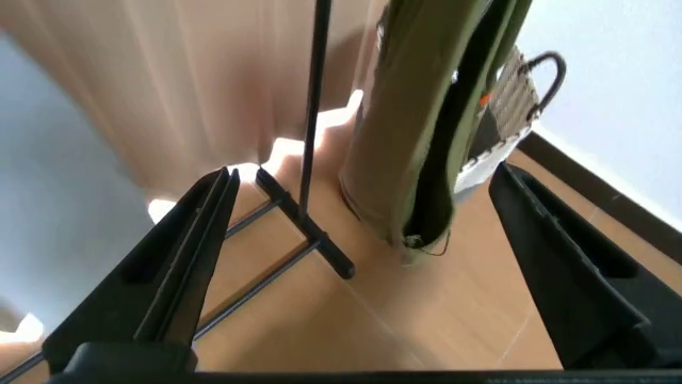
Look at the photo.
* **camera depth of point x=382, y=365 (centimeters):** 79.2
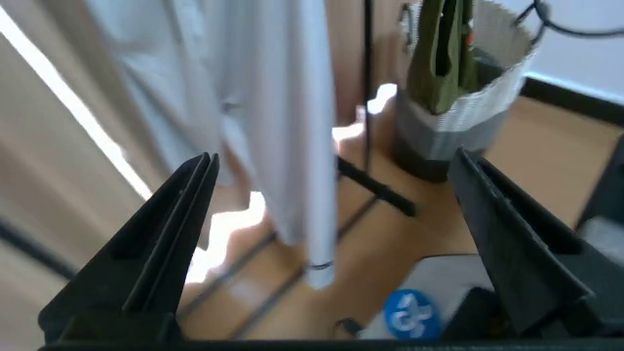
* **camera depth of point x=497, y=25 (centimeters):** 92.9
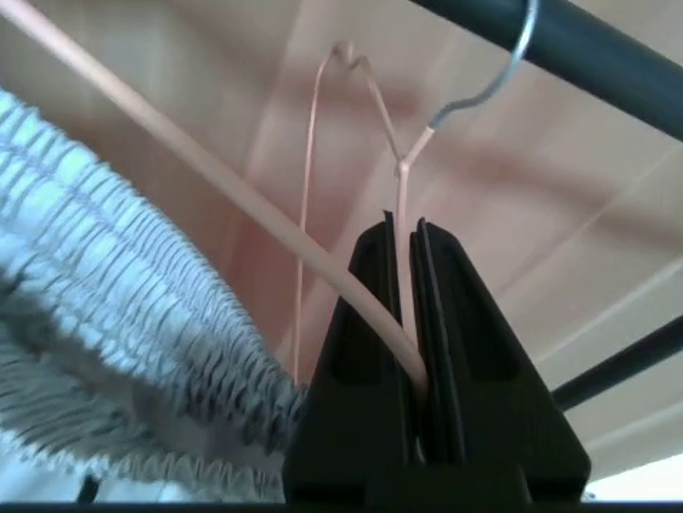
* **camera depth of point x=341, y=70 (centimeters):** 37.6
